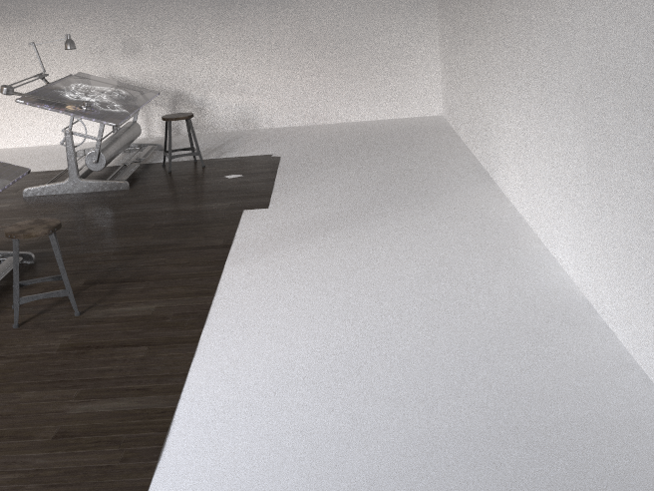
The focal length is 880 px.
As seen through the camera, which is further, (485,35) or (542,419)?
(485,35)

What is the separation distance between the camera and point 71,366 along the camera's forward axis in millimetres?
4374

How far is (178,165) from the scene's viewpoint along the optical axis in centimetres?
875

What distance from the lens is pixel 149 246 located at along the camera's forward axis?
617cm

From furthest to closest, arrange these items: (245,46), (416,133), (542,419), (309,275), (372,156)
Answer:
(245,46)
(416,133)
(372,156)
(309,275)
(542,419)

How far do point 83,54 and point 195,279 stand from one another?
18.6 feet

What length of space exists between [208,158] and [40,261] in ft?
10.5

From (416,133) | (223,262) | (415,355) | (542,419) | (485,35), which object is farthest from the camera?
(416,133)

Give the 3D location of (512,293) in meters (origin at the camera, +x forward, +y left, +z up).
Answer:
(4.88, -1.00, -0.26)

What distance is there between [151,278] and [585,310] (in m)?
2.59

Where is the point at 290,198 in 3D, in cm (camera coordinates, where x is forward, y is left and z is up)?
(719, 30, 39)

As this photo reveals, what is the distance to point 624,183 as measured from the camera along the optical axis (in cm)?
393

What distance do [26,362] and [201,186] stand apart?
3562mm

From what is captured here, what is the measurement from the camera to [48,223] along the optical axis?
197 inches

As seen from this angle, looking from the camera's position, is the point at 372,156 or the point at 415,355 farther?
the point at 372,156

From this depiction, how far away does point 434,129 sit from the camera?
31.3 feet

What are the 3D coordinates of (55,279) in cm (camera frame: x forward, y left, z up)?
(524, 162, -20)

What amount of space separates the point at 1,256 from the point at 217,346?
7.58ft

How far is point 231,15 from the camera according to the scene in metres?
9.99

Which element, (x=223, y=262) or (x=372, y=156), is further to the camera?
(x=372, y=156)

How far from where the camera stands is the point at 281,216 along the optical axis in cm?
669

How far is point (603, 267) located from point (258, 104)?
6.54 metres

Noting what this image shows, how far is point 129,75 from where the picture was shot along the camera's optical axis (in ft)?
33.4
